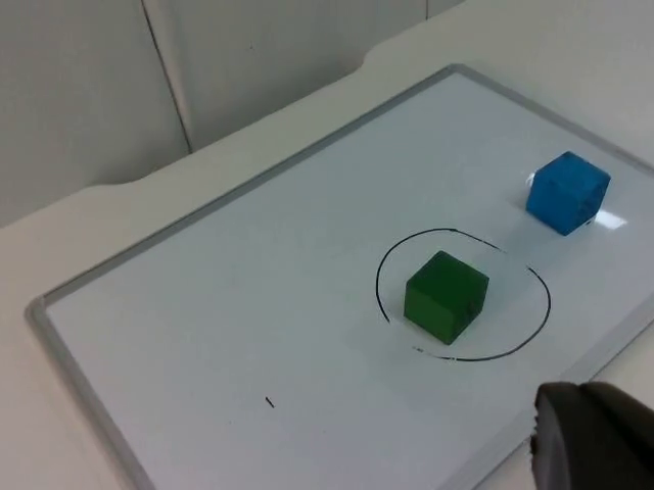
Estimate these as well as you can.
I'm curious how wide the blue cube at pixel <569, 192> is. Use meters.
Just about 0.076 m.
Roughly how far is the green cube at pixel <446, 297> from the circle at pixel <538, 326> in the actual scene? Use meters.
It comes to 0.095 m.
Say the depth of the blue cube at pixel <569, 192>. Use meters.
Estimated at 0.576 m.
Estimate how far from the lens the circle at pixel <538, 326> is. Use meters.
Around 0.539 m.
